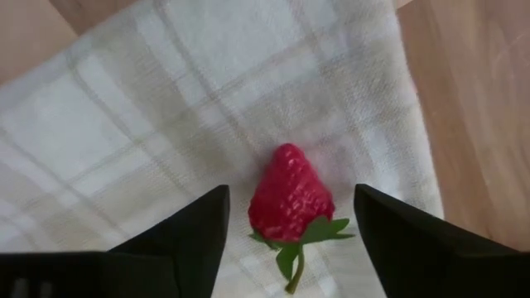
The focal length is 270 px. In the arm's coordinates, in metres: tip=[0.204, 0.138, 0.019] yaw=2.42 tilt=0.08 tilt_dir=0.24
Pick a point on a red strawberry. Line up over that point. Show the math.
Red strawberry: pixel (291, 203)
Spot straight below the gripper: (295, 195)
Offset right in the picture ~ -0.002 m
Offset up in the picture ~ 0.008 m, after correcting for the viewing angle (in raw pixels, the point is below the landing spot)
Picture right, in the arm's axes = (cos(yaw), sin(yaw)) = (cos(2.42), sin(2.42)) = (-0.751, 0.661)
Picture up, in the arm's axes = (-sin(yaw), cos(yaw)) = (-0.661, -0.751)
Move = offset right * picture right + offset up * picture up = -0.002 * (-0.751, 0.661) + 0.008 * (-0.661, -0.751) = (-0.004, -0.007) m
Target = tip + move = (0.204, 0.138) + (-0.004, -0.007) = (0.200, 0.131) m
Length of the move = sqrt((-0.004)**2 + (-0.007)**2) = 0.008 m
Lined up before the move (within 0.02 m)? 0.008 < 0.02, so yes
